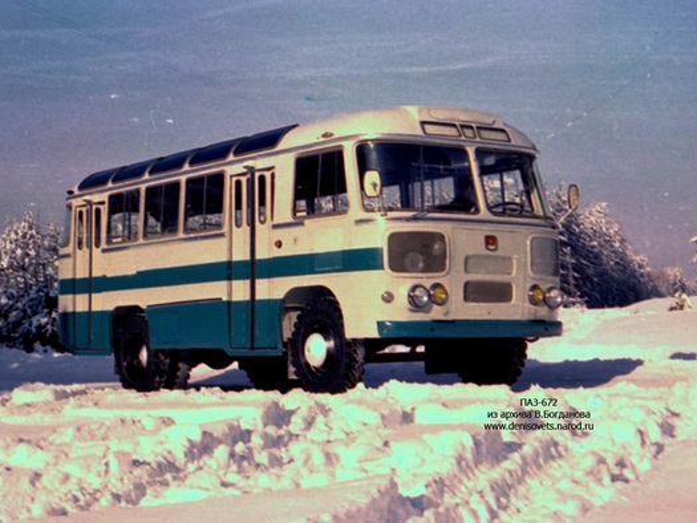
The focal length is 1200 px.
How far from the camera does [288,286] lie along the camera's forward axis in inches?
543

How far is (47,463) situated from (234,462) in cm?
124

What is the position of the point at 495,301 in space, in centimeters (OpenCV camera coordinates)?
(163, 45, 1331)

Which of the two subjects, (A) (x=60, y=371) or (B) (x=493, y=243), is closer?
(B) (x=493, y=243)

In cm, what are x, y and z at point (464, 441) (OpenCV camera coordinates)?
(70, 109, 731)

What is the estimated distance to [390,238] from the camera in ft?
41.3

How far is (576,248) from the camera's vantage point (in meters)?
77.4

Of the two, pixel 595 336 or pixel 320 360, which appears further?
pixel 595 336

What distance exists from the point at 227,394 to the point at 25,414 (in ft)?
7.24

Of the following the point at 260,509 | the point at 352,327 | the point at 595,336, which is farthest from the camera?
the point at 595,336

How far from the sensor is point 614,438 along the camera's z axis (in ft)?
28.7

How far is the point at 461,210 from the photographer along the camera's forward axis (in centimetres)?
1316

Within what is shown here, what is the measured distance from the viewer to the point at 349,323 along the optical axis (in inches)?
506

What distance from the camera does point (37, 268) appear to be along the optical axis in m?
78.3

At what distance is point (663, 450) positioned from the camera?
8769 mm

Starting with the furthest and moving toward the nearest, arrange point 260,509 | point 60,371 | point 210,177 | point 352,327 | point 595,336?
1. point 595,336
2. point 60,371
3. point 210,177
4. point 352,327
5. point 260,509

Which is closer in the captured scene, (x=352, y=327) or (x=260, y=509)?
(x=260, y=509)

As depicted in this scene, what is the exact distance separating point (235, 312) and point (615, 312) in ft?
106

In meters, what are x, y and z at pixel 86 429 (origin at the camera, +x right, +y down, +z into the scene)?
(-1.94, 1.25, 8.90)

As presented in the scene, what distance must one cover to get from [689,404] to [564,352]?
47.3 ft

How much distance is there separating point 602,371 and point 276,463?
11422mm

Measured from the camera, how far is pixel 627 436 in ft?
28.8

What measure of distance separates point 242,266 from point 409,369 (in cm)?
582
